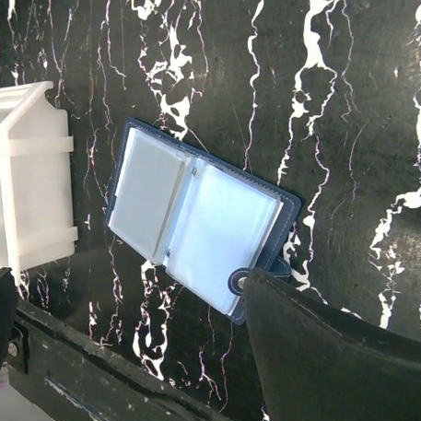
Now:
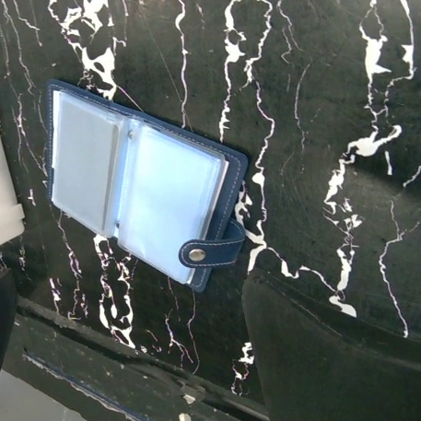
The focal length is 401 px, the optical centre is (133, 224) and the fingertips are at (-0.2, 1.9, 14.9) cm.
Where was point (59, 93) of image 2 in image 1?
[135, 130]
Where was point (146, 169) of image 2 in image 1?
[204, 203]
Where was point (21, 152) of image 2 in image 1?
[87, 180]
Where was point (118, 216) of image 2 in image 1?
[170, 245]
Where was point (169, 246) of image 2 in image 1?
[215, 277]
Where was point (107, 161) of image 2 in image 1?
[169, 193]
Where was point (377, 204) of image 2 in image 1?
[420, 253]
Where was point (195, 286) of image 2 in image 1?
[235, 319]
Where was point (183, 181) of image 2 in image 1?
[238, 217]
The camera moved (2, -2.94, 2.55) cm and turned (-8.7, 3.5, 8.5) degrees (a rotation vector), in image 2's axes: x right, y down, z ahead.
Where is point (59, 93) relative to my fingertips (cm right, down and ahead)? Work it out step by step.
Same point in image 1: (135, 130)
Lens distortion: small
Without the rotation = (135, 130) rotated by (8.7, -3.5, -8.5) degrees = (91, 65)
Shift in x = 91 - 59 = 32 px
Pixels from centre = 91 - 133 = -42 px
Depth = (focal length * move right - pixels from centre * move ahead) / shift = (401 * 2 - (-42) * 2.55) / 32 = (802 - (-107.1)) / 32 = 909.1 / 32 = 28.4 cm
Right of the camera = (x - centre x) * depth / focal length = (59 - 133) * 28.4 / 401 = -5.2 cm
Down from the camera = (y - centre y) * depth / focal length = (93 - 224) * 28.4 / 401 = -9.3 cm
Offset = (right, down, depth) - fingertips = (-5.2, -9.3, 28.4) - (-0.2, 1.9, 14.9) = (-5.0, -11.2, 13.5) cm
Would closing now pinch that exact spot? no
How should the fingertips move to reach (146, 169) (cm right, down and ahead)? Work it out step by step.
Same point in image 1: (204, 203)
Lens distortion: small
Without the rotation = (204, 203) rotated by (8.7, -3.5, -8.5) degrees = (172, 133)
Shift in y = 133 - 169 = -36 px
Pixels from centre = 133 - 224 = -91 px
Depth = (focal length * move down - pixels from centre * move ahead) / shift = (401 * (-2.94) - (-91) * 2.55) / (-36) = (-1178.94 - (-232.05)) / (-36) = -946.89 / (-36) = 26.3 cm
Right of the camera = (x - centre x) * depth / focal length = (146 - 133) * 26.3 / 401 = 0.9 cm
Down from the camera = (y - centre y) * depth / focal length = (169 - 224) * 26.3 / 401 = -3.6 cm
Offset = (right, down, depth) - fingertips = (0.9, -3.6, 26.3) - (-0.2, 1.9, 14.9) = (1.1, -5.5, 11.4) cm
Would closing now pinch that exact spot? no
